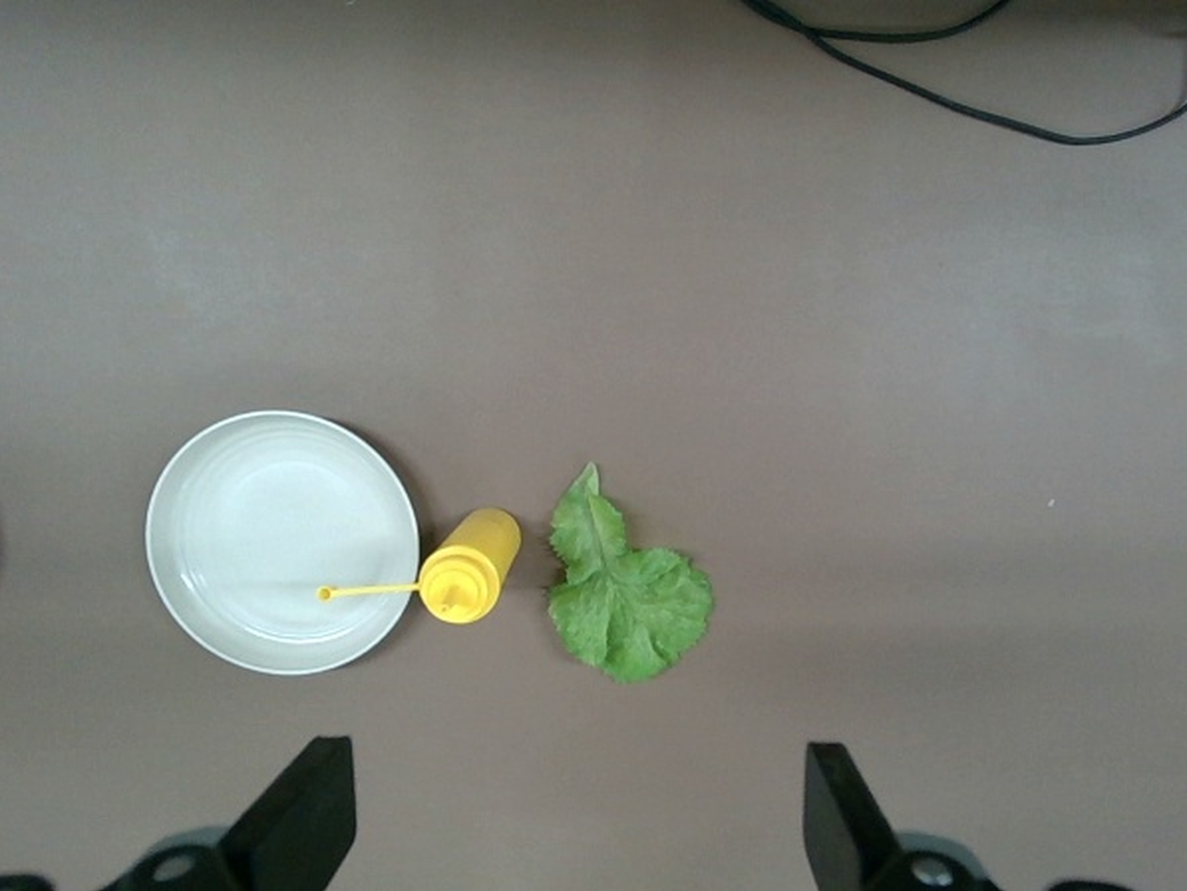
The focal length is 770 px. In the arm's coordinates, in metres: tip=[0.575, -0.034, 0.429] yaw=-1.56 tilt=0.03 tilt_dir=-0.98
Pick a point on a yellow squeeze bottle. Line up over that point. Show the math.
Yellow squeeze bottle: at (462, 575)
Where the gripper would land: (601, 506)
Offset right in the image ≈ -0.079 m
Offset up in the image ≈ -0.021 m
Image right, in the arm's axes = (cos(yaw), sin(yaw)) = (cos(-1.56), sin(-1.56)) = (0.011, -1.000)
Image up, in the arm's axes = (-sin(yaw), cos(yaw)) = (1.000, 0.011)
Move = offset right × image right + offset up × image up = -0.079 × (0.011, -1.000) + (-0.021) × (1.000, 0.011) = (-0.022, 0.079) m
New position = tip + move = (0.575, -0.034) + (-0.022, 0.079) = (0.553, 0.045) m
Distance to move = √((-0.022)² + 0.079²) = 0.082 m
Lined up before moving (within 0.02 m)? 0.082 ≥ 0.02, so no
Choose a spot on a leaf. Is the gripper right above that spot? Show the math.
Leaf: at (629, 607)
Where the gripper would land: (601, 506)
Offset right in the image ≈ 0.020 m
Offset up in the image ≈ -0.079 m
Image right, in the arm's axes = (cos(yaw), sin(yaw)) = (cos(-1.56), sin(-1.56)) = (0.011, -1.000)
Image up, in the arm's axes = (-sin(yaw), cos(yaw)) = (1.000, 0.011)
Move = offset right × image right + offset up × image up = 0.020 × (0.011, -1.000) + (-0.079) × (1.000, 0.011) = (-0.079, -0.021) m
New position = tip + move = (0.575, -0.034) + (-0.079, -0.021) = (0.496, -0.055) m
Distance to move = √((-0.079)² + (-0.021)²) = 0.082 m
Lined up (within 0.02 m)? 0.082 ≥ 0.02, so no
